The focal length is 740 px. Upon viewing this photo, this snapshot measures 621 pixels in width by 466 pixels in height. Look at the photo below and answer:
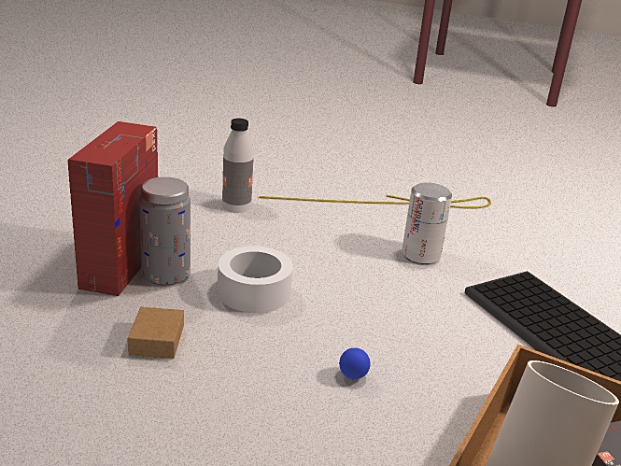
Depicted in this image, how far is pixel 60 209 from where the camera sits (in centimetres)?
129.6

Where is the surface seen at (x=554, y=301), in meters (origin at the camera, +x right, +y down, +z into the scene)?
(0.369, 0.103, 1.123)

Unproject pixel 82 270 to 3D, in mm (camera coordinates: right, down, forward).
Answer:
(-327, 54, 1064)

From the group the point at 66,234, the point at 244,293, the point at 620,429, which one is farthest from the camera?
the point at 66,234

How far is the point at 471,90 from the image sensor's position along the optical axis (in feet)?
7.02

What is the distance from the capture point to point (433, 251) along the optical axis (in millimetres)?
1212

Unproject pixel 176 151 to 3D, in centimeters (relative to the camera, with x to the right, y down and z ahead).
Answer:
(-28.2, -17.2, 156.5)

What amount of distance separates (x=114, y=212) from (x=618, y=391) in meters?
0.68

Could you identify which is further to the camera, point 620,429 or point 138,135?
point 138,135

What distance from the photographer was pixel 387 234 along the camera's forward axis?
4.289ft

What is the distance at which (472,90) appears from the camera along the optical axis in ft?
7.02

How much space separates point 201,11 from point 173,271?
6.258 feet

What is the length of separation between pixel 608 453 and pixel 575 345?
11.18 inches

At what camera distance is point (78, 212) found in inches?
40.17

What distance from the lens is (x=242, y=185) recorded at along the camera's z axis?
131.4cm

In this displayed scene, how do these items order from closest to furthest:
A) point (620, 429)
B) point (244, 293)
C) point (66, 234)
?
1. point (620, 429)
2. point (244, 293)
3. point (66, 234)

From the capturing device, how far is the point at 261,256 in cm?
112.6

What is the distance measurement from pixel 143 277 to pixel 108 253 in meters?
0.10

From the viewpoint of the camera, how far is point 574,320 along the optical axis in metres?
1.08

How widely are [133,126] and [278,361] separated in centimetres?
42.1

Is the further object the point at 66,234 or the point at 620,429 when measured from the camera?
the point at 66,234

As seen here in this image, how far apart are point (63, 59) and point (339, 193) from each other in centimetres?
107.8

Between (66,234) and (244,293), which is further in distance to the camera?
(66,234)
